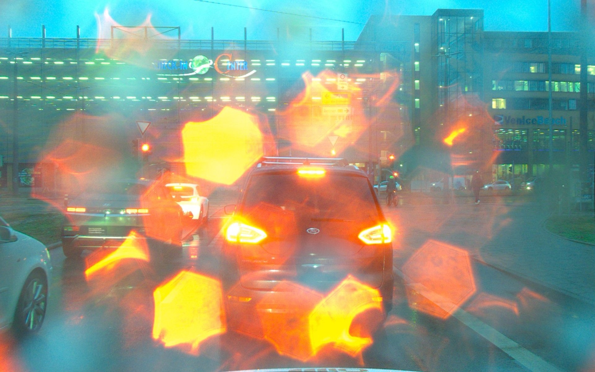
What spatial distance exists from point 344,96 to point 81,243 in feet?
64.2

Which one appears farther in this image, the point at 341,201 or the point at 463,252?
the point at 463,252

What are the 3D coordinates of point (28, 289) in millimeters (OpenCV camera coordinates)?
(-2598, 959, 4738)

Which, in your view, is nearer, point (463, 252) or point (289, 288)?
point (289, 288)

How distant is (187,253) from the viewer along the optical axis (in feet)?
57.9

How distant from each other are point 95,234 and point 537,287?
7.85 m

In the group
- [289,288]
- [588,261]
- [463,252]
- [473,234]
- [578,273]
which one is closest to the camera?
[289,288]

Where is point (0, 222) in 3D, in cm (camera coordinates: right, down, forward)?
(-260, 32, 430)

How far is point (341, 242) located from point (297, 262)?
0.46m

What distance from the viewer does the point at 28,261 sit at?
4712 millimetres

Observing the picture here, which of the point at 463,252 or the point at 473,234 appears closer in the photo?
the point at 463,252

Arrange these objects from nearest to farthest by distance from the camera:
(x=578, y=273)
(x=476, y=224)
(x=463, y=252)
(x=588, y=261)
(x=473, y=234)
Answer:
(x=578, y=273)
(x=588, y=261)
(x=463, y=252)
(x=473, y=234)
(x=476, y=224)

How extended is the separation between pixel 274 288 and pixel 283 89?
76.2ft

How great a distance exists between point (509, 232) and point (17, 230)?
12306 millimetres

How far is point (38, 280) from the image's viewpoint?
488cm

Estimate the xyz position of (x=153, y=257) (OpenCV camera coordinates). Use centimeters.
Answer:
(-295, 140, 993)

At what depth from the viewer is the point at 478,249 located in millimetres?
10892

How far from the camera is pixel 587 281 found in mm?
7442

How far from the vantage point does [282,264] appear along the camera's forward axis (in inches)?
181

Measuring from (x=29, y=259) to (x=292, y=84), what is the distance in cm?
2317

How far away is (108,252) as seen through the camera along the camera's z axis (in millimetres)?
9606

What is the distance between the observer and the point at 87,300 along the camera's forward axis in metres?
9.33

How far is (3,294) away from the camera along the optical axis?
4.27 meters
